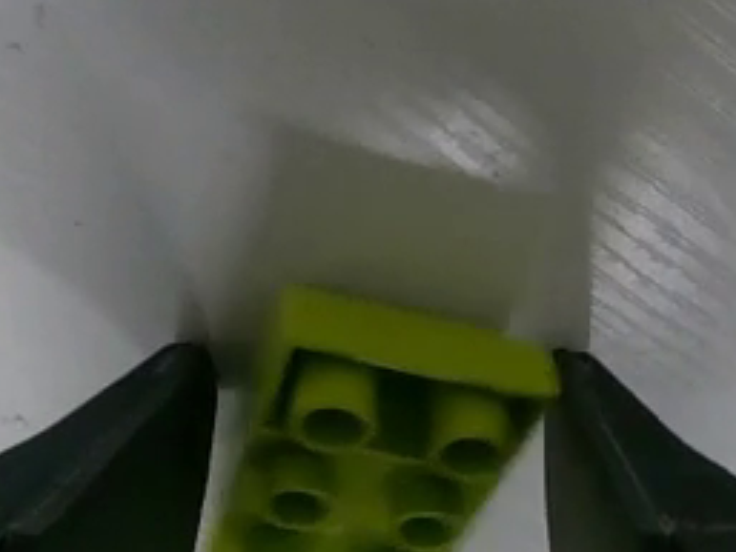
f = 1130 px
Give me the range from the camera to point x=113, y=356. Roughly is fine. Tell me briefly.
6 in.
What distance is point x=514, y=158 from the camera at? Roughly is fine. Answer in a sentence.
It's about 5 in away.
What is the distance between the camera and point x=368, y=181? Roughly is fine. Answer in a sentence.
I'd estimate 5 in.
Find the distance between point x=284, y=316 and the camera. Roughly is fine. Answer in a sentence.
It's about 5 in away.
whats closer to the camera point x=428, y=101 or point x=557, y=318
Answer in a sentence.
Point x=428, y=101 is closer to the camera.
